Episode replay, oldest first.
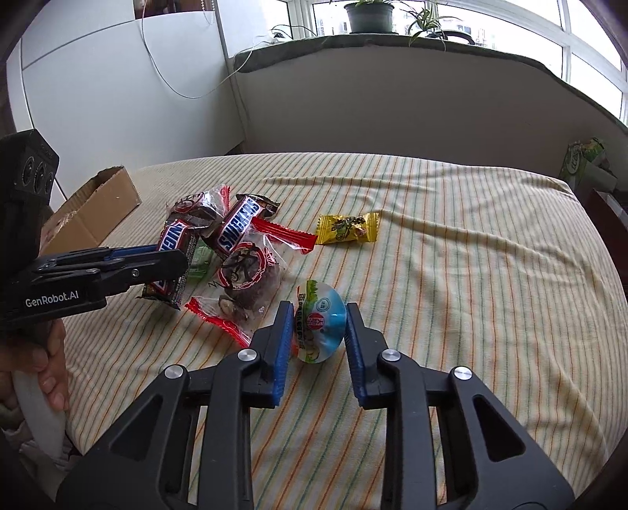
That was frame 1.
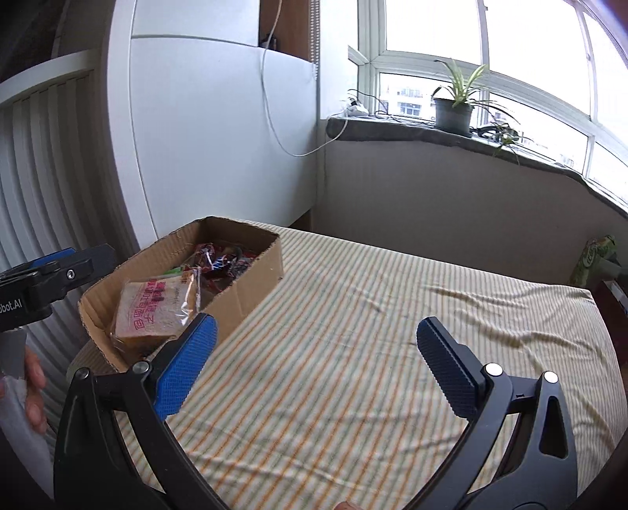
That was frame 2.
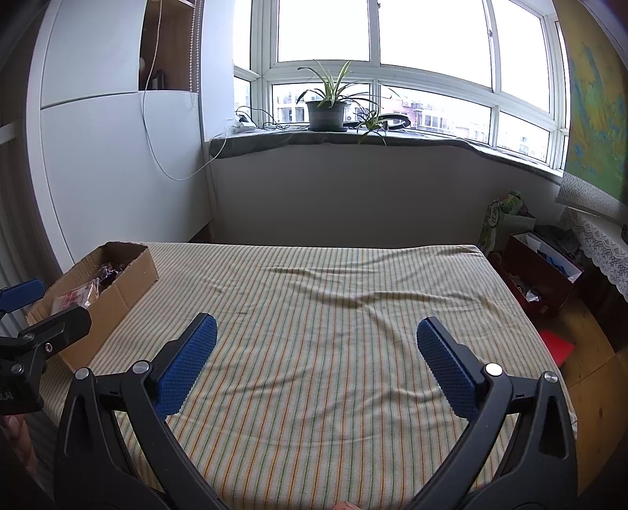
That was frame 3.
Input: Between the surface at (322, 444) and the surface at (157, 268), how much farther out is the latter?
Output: approx. 238 mm
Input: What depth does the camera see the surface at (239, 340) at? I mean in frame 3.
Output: approx. 271 mm
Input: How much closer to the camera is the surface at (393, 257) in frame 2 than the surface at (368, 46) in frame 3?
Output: 715 mm
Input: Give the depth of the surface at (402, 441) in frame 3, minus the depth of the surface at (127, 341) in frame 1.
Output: 23 mm
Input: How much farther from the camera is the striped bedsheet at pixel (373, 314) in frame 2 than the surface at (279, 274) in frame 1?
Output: 123 mm
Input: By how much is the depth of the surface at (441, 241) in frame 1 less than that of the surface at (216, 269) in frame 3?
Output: 231 mm
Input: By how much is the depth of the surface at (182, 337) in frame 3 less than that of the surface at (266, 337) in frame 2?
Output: 168 mm
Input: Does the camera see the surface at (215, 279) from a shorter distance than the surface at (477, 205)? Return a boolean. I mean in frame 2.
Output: true
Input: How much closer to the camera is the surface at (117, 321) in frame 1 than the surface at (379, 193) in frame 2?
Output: 619 mm
